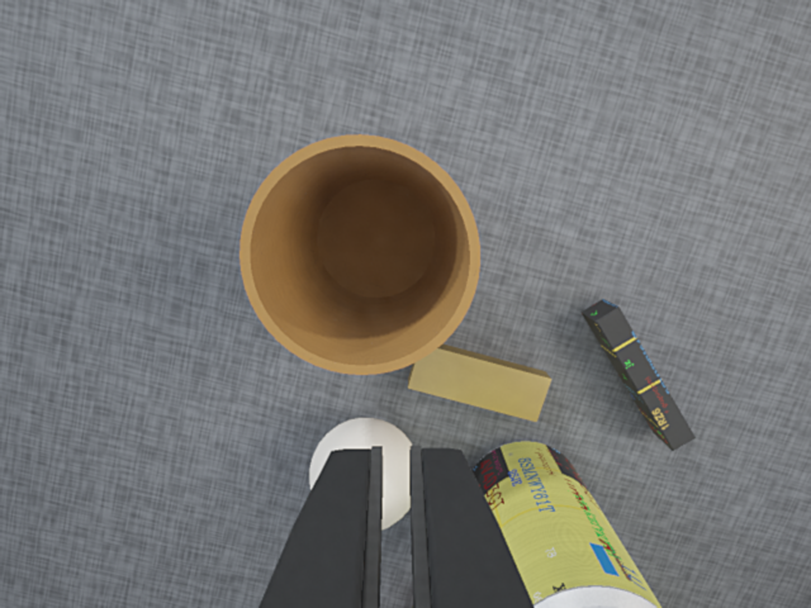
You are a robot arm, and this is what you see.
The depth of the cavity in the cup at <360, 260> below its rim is 0.095 metres.
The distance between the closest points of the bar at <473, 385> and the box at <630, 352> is 0.033 metres.
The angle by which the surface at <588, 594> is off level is 46°.
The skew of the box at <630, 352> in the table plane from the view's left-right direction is 57°.
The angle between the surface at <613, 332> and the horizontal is 1°.
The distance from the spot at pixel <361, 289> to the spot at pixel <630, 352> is 0.141 metres.
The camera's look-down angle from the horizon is 79°.
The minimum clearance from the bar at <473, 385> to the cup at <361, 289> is 0.022 metres.
